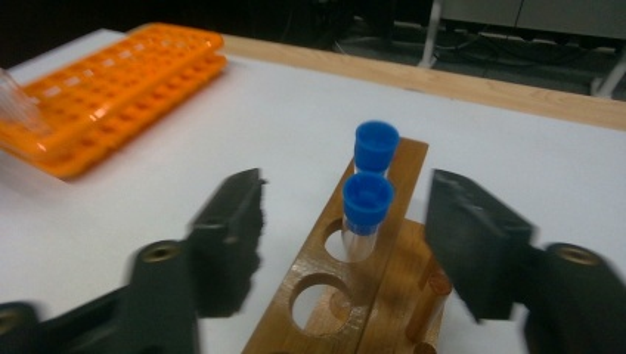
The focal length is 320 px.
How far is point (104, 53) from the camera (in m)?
0.378
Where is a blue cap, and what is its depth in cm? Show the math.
Location: (368, 189)
Edge pixels: (368, 173), (368, 224)
Apparent size = 224 − 173 = 51 px
Physical size ≈ 1.7 cm
Depth = focal length × physical size / apparent size = 320 × 1.7 / 51 = 10.7 cm
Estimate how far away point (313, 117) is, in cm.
34.3
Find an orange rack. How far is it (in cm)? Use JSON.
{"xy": [105, 96], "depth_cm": 31.3}
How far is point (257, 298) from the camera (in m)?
0.206
